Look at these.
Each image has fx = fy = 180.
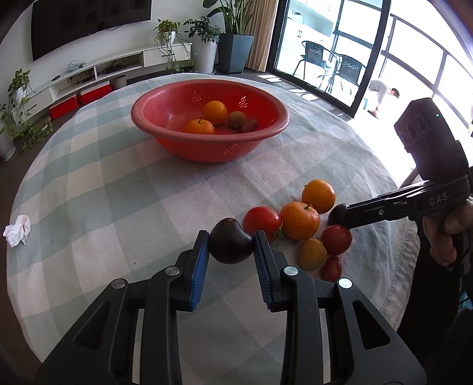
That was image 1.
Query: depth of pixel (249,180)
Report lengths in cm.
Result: 20.2
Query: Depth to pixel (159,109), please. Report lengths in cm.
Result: 23.0
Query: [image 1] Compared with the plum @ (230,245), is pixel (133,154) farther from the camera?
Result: Yes
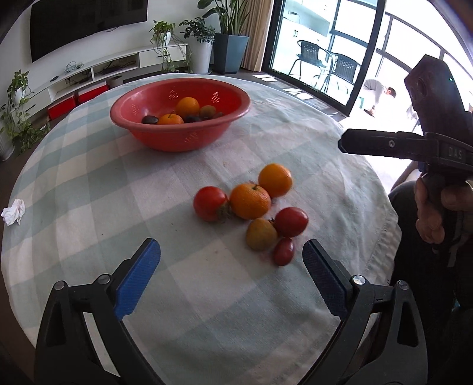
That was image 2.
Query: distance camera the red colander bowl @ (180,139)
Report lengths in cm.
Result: 18.9
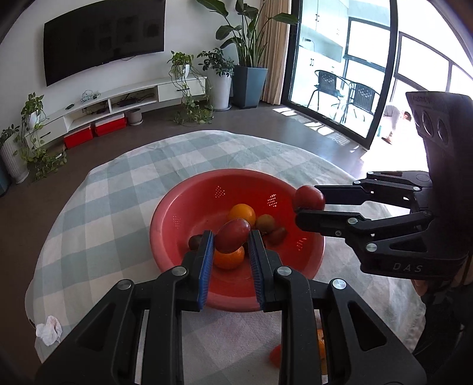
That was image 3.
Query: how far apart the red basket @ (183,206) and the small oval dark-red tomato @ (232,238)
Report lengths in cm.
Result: 13.6
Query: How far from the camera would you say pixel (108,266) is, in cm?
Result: 18.9
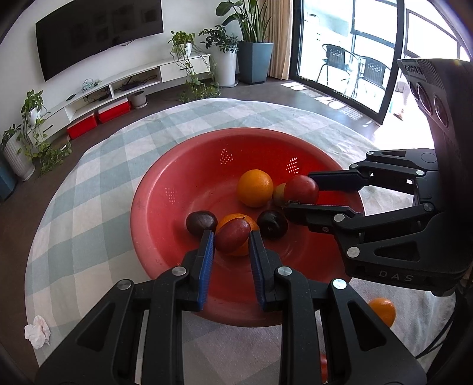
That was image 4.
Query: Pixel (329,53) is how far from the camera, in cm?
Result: 163.5
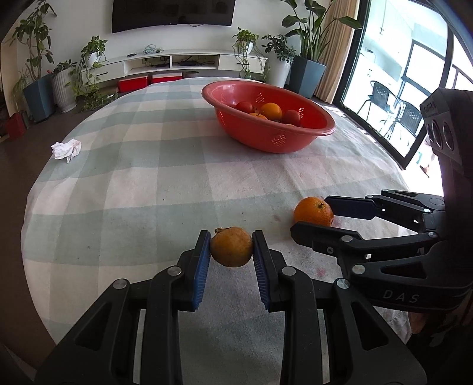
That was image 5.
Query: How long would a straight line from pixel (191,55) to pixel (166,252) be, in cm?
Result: 221.4
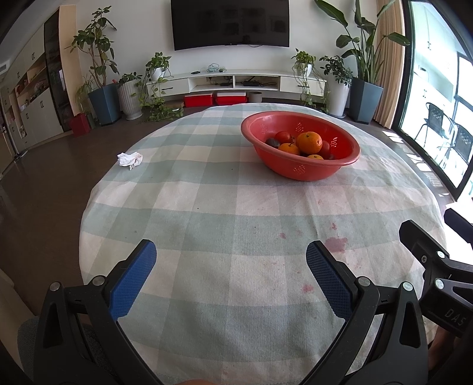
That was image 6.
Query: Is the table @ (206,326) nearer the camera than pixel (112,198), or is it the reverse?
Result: table @ (206,326)
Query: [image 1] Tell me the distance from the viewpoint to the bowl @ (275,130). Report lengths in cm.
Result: 16.9
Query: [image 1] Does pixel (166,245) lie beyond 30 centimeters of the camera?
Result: No
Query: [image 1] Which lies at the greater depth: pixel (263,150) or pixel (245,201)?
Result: pixel (263,150)
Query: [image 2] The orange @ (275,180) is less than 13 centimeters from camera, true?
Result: No
